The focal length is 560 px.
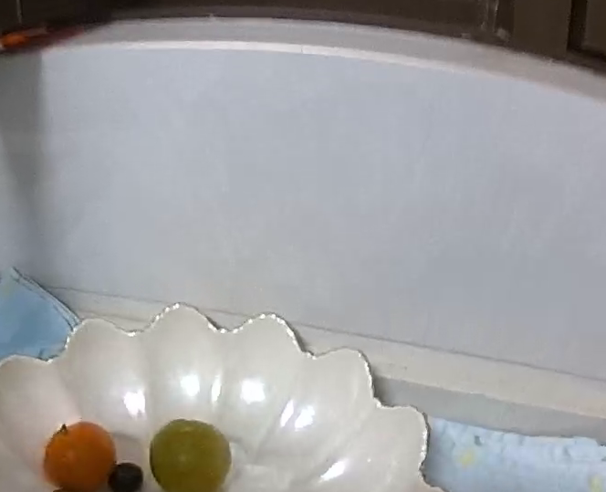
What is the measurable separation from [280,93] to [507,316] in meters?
0.199

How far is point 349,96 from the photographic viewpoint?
308 mm

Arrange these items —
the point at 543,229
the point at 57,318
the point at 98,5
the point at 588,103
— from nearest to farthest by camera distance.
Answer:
the point at 588,103 < the point at 543,229 < the point at 98,5 < the point at 57,318

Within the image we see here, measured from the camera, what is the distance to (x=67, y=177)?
36.3 cm

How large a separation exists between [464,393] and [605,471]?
115 millimetres

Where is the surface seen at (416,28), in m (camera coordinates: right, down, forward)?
(0.077, -0.145, 0.348)

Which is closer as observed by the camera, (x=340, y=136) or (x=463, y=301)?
(x=340, y=136)

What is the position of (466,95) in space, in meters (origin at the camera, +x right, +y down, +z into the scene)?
(0.091, -0.085, 0.294)

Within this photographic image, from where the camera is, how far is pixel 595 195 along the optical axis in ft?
0.993

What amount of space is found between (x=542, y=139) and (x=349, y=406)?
197mm

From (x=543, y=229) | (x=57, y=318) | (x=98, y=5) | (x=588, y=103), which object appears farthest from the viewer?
(x=57, y=318)

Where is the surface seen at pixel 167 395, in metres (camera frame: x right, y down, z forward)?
(-0.091, 0.100, 0.361)

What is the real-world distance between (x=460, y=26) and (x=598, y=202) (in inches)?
5.95

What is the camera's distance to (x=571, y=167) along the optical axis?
299 mm

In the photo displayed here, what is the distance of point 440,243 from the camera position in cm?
33.9

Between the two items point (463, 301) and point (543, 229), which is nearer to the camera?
point (543, 229)

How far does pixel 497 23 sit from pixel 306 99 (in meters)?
0.167

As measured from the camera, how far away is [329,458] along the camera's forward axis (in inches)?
12.79

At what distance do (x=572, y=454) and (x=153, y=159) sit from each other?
0.339m

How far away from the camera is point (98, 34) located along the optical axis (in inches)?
13.12

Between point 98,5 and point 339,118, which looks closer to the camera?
point 339,118

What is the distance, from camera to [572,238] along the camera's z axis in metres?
0.318

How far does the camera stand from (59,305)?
399 mm
